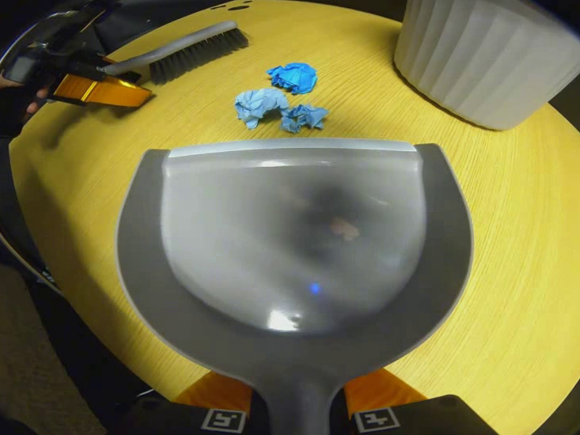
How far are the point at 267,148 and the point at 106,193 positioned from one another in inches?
7.71

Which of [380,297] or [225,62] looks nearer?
[380,297]

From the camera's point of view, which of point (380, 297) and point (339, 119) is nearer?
point (380, 297)

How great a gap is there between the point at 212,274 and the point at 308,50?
381mm

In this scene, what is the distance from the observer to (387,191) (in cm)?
17.3

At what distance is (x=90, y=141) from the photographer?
262mm

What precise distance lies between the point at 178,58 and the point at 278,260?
0.361 meters

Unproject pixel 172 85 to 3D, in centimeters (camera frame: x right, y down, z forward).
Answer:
(-16.8, -22.0, 28.9)

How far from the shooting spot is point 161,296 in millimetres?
129

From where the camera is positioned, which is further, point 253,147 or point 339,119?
point 339,119

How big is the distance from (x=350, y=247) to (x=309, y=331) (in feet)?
0.227

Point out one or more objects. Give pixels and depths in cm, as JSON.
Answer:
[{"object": "dustpan", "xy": [292, 247], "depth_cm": 16.9}, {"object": "trash", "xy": [301, 119], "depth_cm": 23.6}]

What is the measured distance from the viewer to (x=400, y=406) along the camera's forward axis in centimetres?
5.9

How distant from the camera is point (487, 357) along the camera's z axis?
155 mm

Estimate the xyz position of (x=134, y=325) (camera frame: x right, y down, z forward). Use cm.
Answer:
(-14.2, 10.7, 17.8)

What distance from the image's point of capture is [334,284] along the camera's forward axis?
6.28 inches

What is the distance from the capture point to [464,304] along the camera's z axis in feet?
0.587

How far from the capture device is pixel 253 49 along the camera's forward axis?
0.315 m
